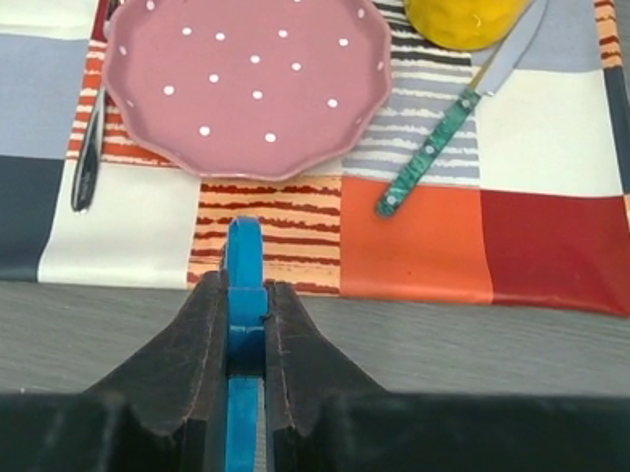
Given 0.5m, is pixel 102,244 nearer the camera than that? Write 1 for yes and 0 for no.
1

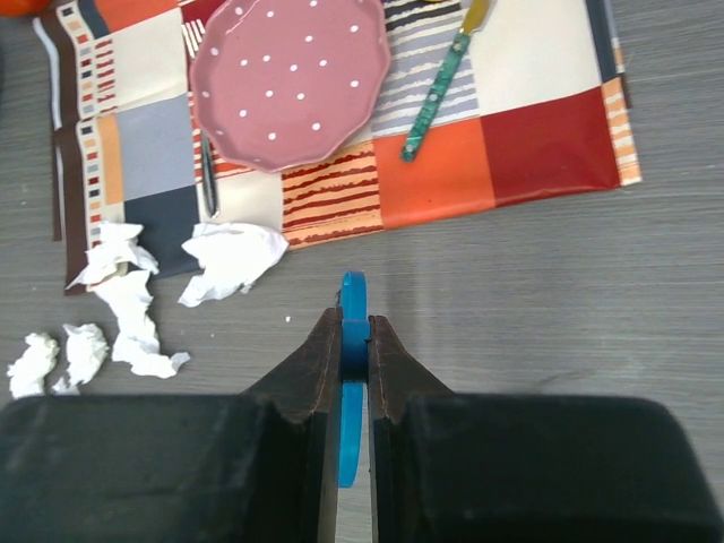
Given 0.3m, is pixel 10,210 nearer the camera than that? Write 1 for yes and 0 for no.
0

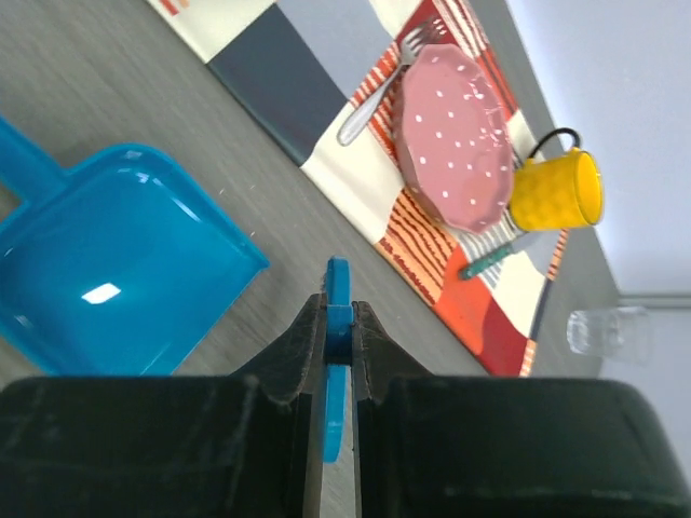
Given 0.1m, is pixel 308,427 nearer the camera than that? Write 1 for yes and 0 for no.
1

